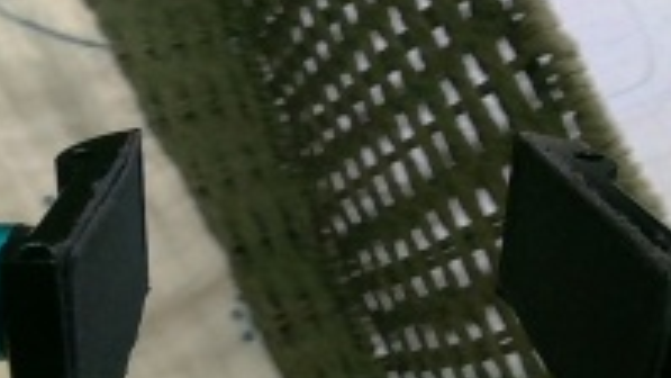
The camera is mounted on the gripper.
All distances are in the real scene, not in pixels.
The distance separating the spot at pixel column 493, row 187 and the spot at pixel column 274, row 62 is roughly 0.097 m.
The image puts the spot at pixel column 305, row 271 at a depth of 0.233 m.
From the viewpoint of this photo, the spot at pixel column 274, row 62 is 0.242 m away.
